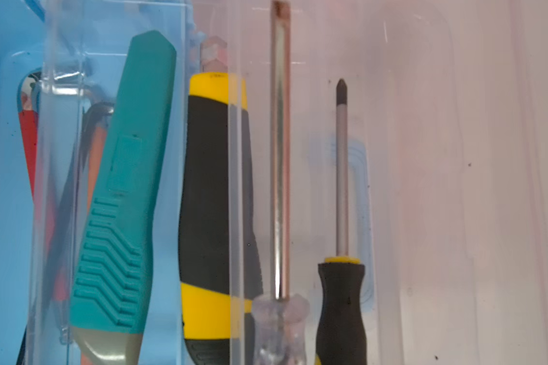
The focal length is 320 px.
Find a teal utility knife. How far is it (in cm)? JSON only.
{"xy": [121, 206], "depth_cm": 15.2}
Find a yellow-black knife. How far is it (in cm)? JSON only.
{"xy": [215, 206], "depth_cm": 15.4}
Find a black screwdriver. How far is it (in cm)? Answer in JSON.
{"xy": [343, 317], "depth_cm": 12.1}
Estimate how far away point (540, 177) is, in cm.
27.5
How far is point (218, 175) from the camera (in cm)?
15.7
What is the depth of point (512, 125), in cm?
27.8
